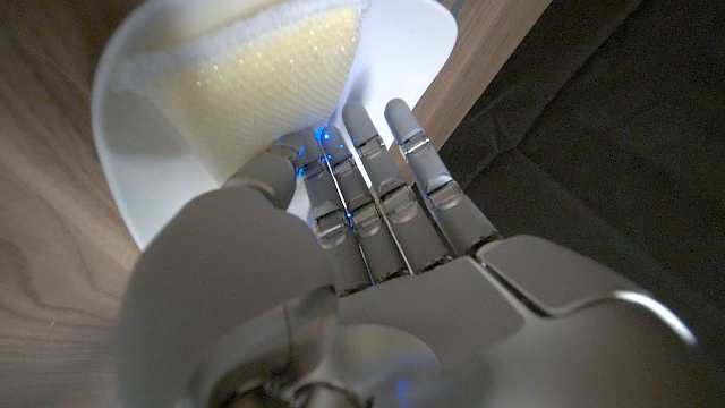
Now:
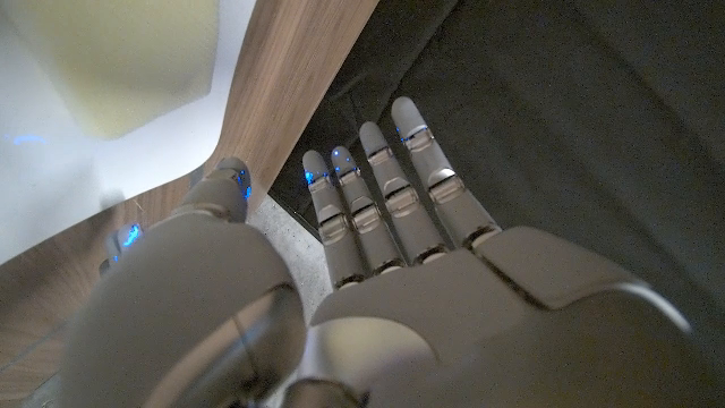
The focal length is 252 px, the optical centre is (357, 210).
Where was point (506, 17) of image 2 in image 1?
out of view
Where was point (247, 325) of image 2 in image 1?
moved
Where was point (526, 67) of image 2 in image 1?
out of view
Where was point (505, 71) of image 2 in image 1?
out of view
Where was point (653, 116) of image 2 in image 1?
out of view
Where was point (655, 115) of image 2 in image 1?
out of view
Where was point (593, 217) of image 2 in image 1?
out of view
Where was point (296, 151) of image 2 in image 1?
hidden
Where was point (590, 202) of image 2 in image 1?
out of view
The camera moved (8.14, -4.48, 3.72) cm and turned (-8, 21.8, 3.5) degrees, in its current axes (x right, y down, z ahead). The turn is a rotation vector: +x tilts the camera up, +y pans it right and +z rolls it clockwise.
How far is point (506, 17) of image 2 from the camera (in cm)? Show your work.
In image 1: out of view, so can't triangulate
Depth by eye ~ 29.2 cm
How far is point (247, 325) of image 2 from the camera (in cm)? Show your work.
In image 1: it moved, so can't triangulate
Depth by eye ~ 4.5 cm
